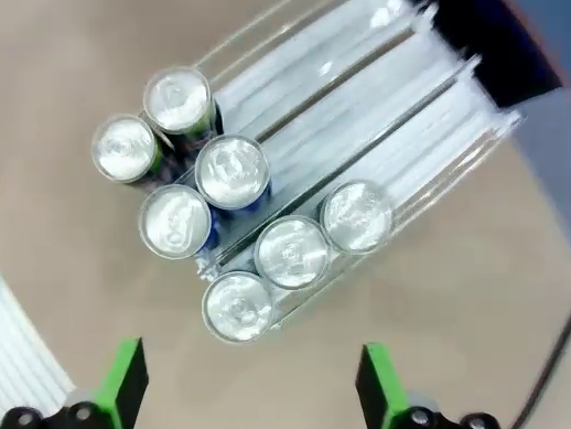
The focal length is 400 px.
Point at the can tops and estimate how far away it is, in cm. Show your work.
Position in the image: (235, 171)
Endpoints: (194, 173), (269, 173)
Apparent span = 269 - 194 = 75 px
True span ≈ 5.2 cm
Distance = focal length * true span / apparent span = 400 * 5.2 / 75 = 27.7 cm
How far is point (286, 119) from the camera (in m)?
0.406
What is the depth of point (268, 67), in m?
0.401
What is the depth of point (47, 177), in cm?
42.9
